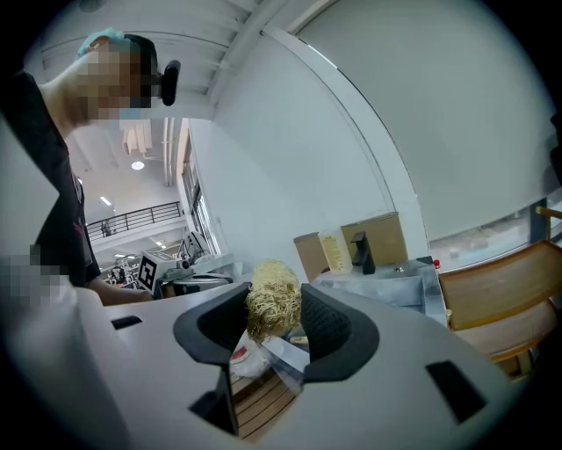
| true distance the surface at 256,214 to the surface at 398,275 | 1.019 metres |
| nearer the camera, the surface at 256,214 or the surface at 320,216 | the surface at 320,216 |
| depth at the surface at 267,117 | 0.794 metres |
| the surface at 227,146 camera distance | 1.241 metres |
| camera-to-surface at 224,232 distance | 1.799 metres |
